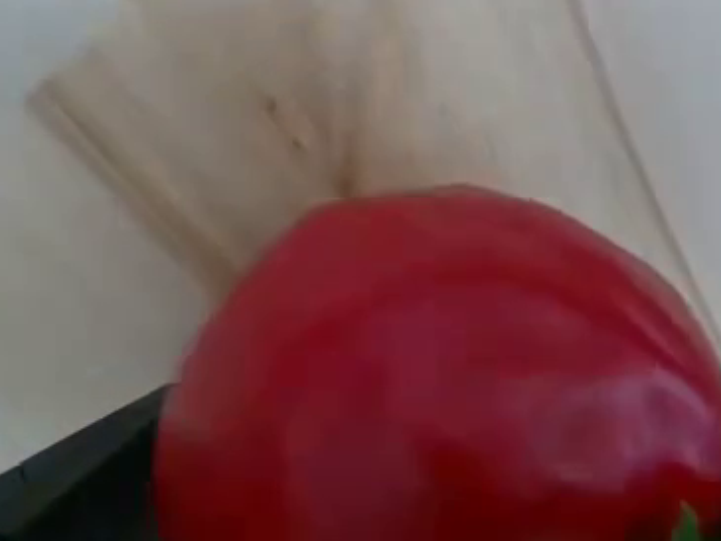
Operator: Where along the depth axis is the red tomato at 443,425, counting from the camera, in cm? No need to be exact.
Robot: approx. 6 cm
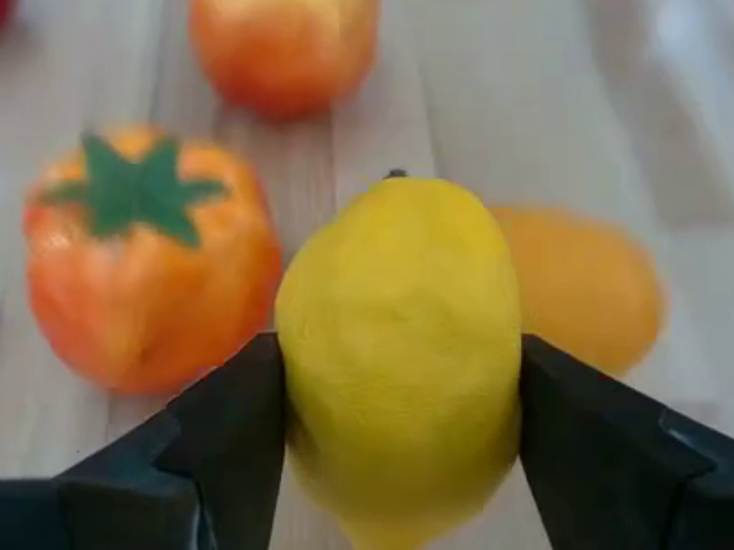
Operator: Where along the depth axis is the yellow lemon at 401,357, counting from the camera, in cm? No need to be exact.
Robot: approx. 9 cm
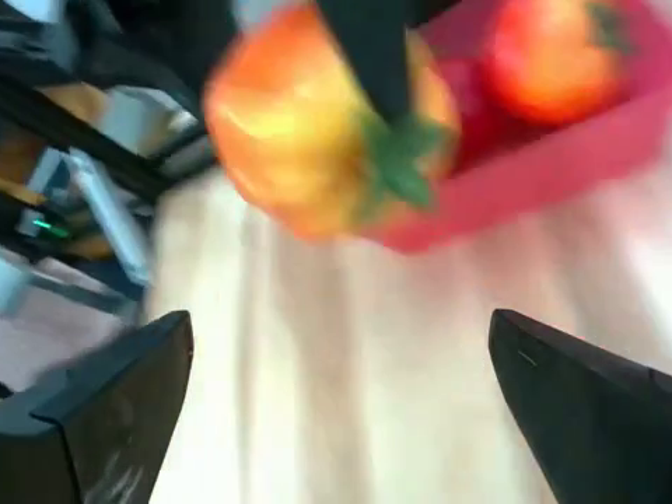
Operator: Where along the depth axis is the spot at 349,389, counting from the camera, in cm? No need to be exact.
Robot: approx. 30 cm
